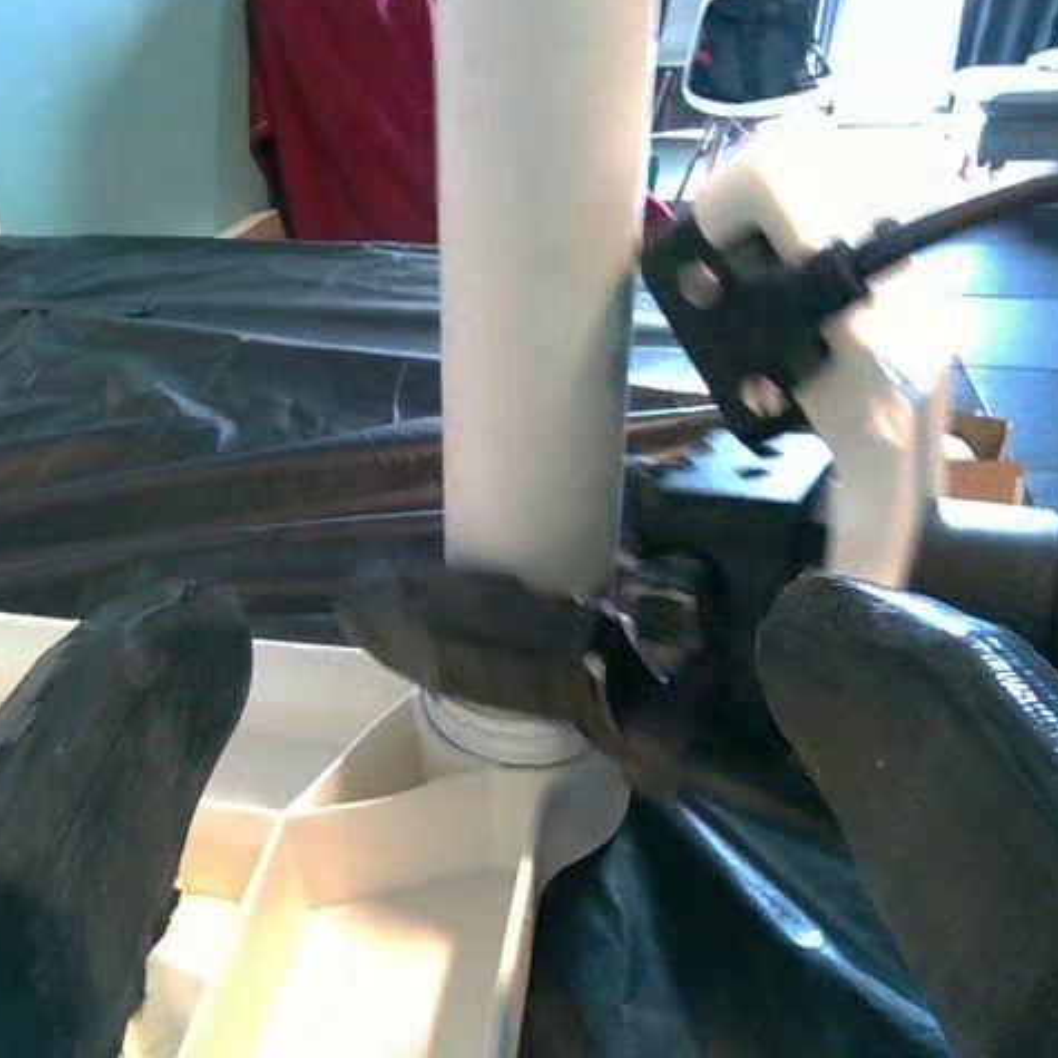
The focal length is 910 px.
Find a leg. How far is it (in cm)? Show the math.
Position in the image: (537, 279)
Endpoints: (442, 290), (629, 290)
Apparent size = 629 - 442 = 187 px
Real size ≈ 3.0 cm
Depth = focal length · real size / apparent size = 910 · 3.0 / 187 = 14.6 cm
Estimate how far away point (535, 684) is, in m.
0.154
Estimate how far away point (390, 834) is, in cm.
18.1
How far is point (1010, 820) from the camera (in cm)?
6.4
